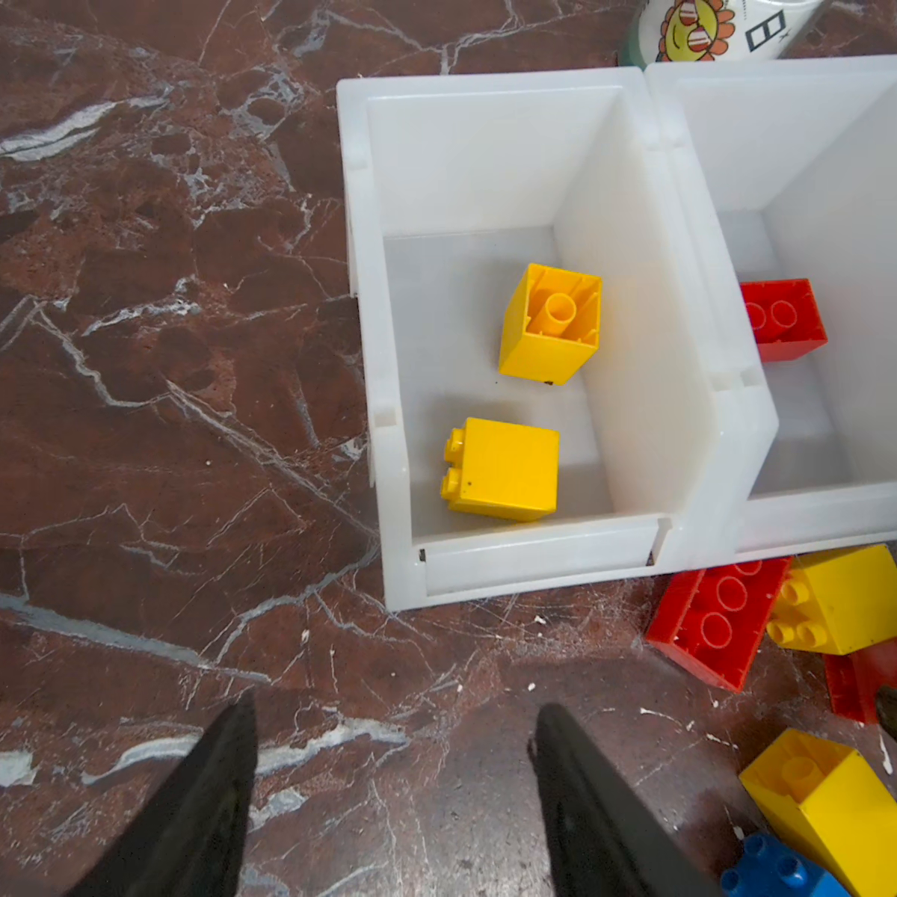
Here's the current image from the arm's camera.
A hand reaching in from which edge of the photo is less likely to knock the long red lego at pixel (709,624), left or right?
left
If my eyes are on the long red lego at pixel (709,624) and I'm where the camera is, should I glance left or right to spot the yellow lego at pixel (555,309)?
left
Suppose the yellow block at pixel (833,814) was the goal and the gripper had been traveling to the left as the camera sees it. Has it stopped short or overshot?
overshot
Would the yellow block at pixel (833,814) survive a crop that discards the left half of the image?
yes
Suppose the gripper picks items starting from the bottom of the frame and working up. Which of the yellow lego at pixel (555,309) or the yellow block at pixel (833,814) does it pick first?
the yellow block
